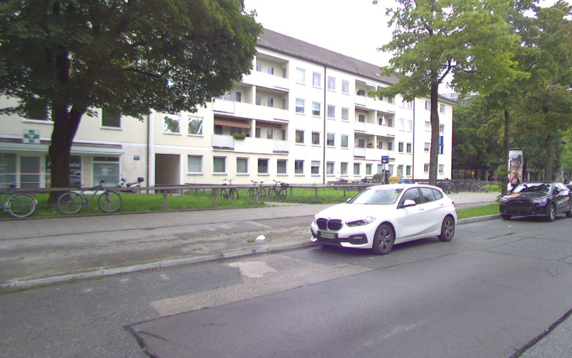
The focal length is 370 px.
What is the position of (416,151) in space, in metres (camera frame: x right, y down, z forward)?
(17.89, -3.64, 50.07)

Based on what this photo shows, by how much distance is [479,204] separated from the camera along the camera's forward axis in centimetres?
1897

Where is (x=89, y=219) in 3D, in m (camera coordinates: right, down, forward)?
(-5.58, 1.12, 11.00)

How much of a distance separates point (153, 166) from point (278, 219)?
18608mm

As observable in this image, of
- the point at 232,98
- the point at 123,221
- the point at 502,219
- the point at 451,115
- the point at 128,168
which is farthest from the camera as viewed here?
the point at 451,115

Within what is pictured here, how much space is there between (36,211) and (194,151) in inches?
741

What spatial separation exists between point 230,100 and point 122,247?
25152 mm

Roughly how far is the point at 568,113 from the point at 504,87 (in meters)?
8.28

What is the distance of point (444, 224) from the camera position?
919 centimetres

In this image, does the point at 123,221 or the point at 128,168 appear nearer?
the point at 123,221

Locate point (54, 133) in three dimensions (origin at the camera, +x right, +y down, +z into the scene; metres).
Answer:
(-7.63, -1.44, 12.81)

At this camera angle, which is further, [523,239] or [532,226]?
[532,226]

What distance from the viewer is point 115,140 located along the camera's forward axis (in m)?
26.4

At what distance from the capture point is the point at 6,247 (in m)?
7.53

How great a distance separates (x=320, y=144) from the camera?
127ft

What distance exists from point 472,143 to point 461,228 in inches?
2139

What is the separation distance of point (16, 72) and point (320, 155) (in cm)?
3046

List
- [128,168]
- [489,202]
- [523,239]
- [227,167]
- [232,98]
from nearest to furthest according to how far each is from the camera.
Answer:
[523,239], [489,202], [128,168], [227,167], [232,98]

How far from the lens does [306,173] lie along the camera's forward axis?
37.5 metres

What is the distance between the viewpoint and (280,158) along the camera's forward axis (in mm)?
35539

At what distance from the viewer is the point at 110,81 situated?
10.8m

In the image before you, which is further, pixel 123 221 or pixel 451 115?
pixel 451 115

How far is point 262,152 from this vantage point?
34027mm
